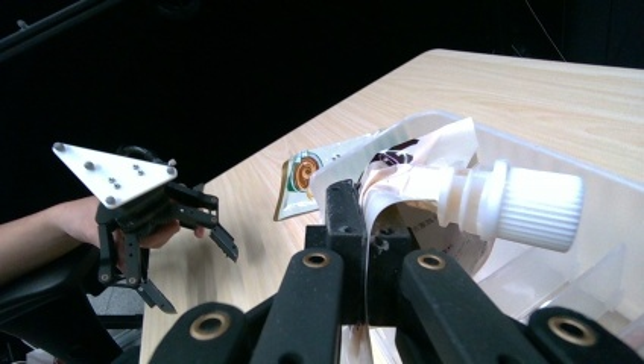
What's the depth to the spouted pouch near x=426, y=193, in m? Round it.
0.09
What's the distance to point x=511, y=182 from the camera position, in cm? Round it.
8
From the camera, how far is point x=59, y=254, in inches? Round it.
16
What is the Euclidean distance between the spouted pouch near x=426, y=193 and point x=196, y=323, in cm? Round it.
6
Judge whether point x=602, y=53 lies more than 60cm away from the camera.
Yes.
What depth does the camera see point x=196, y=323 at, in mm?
53
